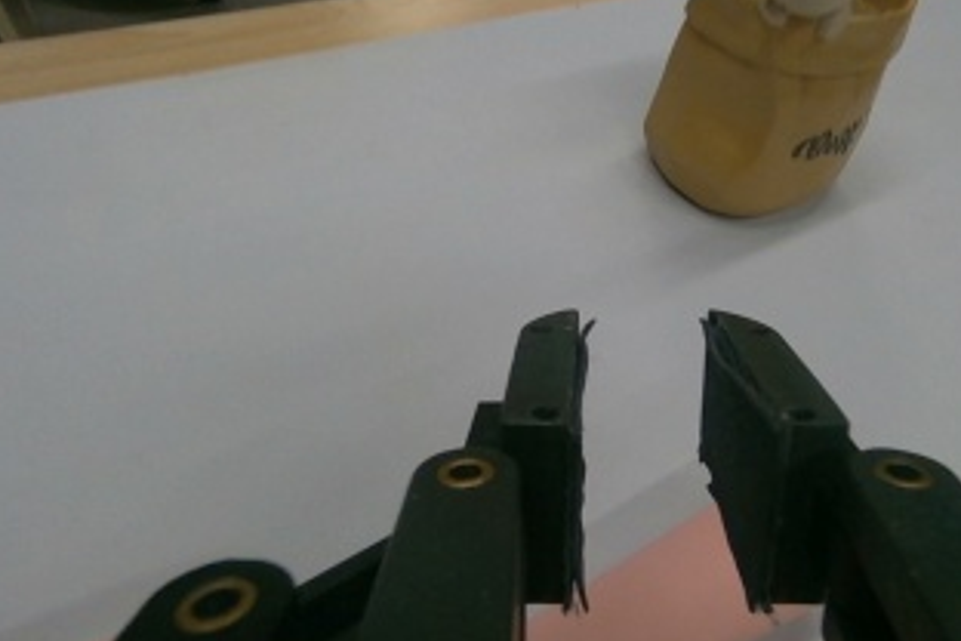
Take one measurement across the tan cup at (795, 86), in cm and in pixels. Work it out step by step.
Real span ≈ 7.4 cm
Opposite edges: (674, 42), (868, 113)
Span in pixels = √((868 - 674)² + (113 - 42)²) = 207 px
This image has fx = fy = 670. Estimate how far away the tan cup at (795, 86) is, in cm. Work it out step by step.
Depth = focal length × real span / span in pixels = 670 × 7.4 / 207 = 24.0 cm
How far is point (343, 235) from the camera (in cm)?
22.9
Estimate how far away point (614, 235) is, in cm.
24.5
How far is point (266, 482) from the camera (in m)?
0.167
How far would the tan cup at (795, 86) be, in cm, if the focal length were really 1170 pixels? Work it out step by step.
Depth = focal length × real span / span in pixels = 1170 × 7.4 / 207 = 41.8 cm
